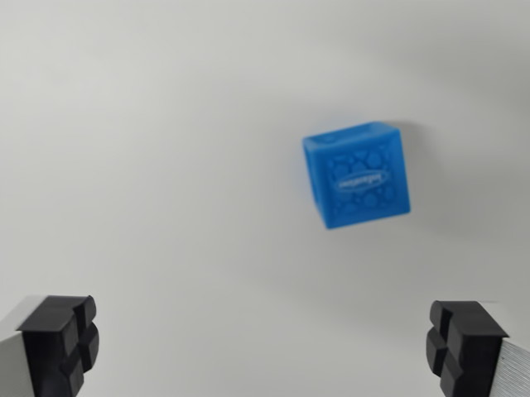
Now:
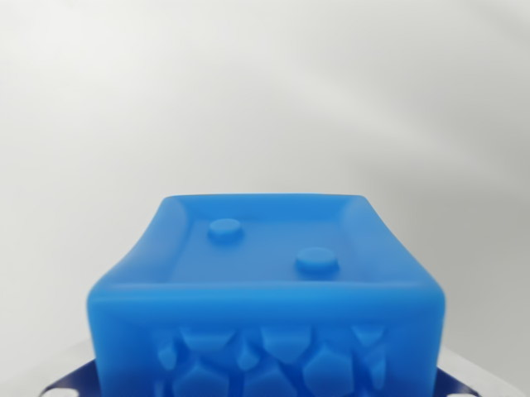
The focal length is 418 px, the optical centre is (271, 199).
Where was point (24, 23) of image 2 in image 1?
[66, 76]
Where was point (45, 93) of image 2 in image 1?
[92, 128]
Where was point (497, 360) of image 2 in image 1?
[498, 278]
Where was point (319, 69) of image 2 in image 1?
[302, 66]
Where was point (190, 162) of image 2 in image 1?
[214, 161]
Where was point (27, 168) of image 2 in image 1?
[87, 190]
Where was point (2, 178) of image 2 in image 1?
[68, 202]
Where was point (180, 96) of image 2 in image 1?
[197, 110]
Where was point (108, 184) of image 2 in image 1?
[153, 191]
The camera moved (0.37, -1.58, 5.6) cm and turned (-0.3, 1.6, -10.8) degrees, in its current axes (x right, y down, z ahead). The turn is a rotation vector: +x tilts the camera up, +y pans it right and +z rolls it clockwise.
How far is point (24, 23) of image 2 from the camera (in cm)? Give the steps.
Match in image 1: (66, 76)
Lens distortion: small
Without the rotation = (66, 76) rotated by (0.3, -1.6, 10.8) degrees = (78, 34)
Parallax in x = 78 - 24 = 54 px
Pixels from centre = 78 - 271 = -193 px
Depth = (focal length * move right - pixels from centre * move ahead) / parallax = (418 * 0.37 - (-193) * 5.6) / 54 = (154.66 - (-1080.8)) / 54 = 1235.46 / 54 = 22.9 cm
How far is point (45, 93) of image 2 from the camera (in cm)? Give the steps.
Match in image 1: (92, 128)
Lens distortion: small
Without the rotation = (92, 128) rotated by (0.3, -1.6, 10.8) degrees = (95, 91)
Parallax in x = 95 - 45 = 50 px
Pixels from centre = 95 - 271 = -176 px
Depth = (focal length * move right - pixels from centre * move ahead) / parallax = (418 * 0.37 - (-176) * 5.6) / 50 = (154.66 - (-985.6)) / 50 = 1140.26 / 50 = 22.8 cm
